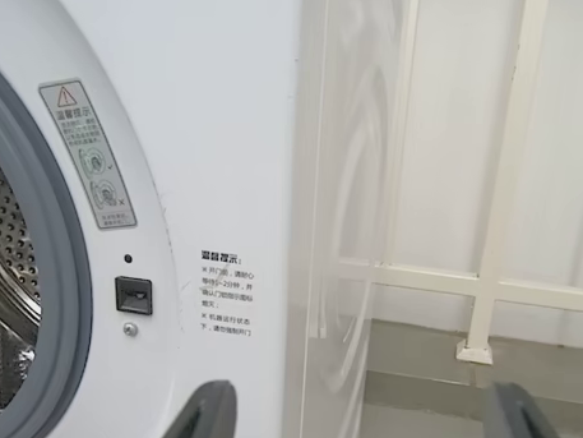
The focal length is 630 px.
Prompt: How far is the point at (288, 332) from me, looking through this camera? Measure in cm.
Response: Approx. 35.4 centimeters.

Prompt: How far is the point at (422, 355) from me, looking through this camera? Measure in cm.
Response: Approx. 125.9 centimeters.

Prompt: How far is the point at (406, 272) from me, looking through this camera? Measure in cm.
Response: Approx. 128.7 centimeters.

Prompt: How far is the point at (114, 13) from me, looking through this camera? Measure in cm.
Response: Approx. 33.9 centimeters.

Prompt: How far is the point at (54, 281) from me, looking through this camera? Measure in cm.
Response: Approx. 39.3 centimeters.

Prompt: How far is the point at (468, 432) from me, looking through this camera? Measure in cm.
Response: Approx. 109.5 centimeters.

